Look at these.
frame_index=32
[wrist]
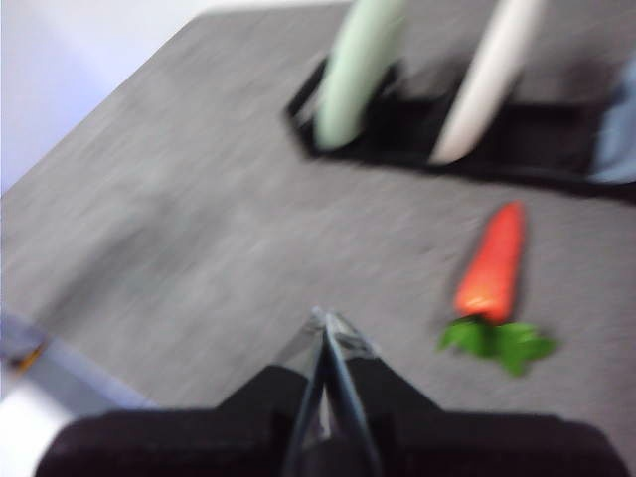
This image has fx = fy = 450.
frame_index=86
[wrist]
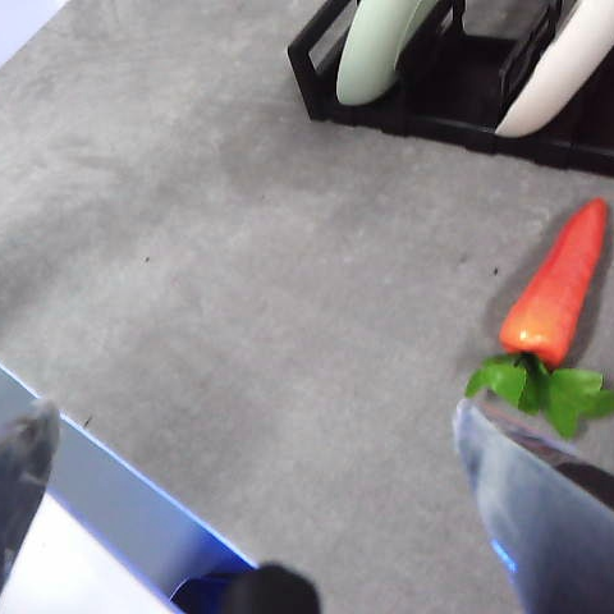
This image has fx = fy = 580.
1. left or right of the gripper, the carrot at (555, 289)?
I'm going with right.
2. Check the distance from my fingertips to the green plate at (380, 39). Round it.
I'd put it at 0.35m.
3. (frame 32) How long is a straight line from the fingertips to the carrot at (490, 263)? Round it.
The gap is 0.28m.
